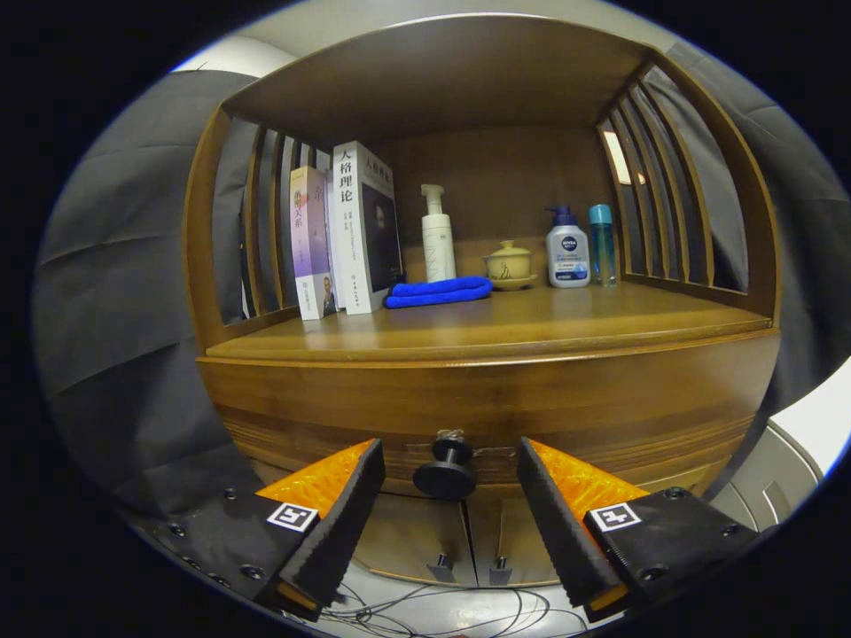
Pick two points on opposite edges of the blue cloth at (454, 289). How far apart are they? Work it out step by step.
Actual size ≈ 13.5 cm
Edges: (387, 297), (492, 285)
Size in pixels = √((492 − 387)² + (297 − 285)²) = 106 px
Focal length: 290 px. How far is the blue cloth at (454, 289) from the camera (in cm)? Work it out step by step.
Depth = focal length × actual size ÷ size in pixels = 290 × 13.5 ÷ 106 = 36.9 cm
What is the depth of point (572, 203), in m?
0.44
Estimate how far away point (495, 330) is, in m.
0.21
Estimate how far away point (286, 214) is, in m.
0.35
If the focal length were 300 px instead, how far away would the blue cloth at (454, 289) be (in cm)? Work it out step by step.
Depth = focal length × actual size ÷ size in pixels = 300 × 13.5 ÷ 106 = 38.2 cm
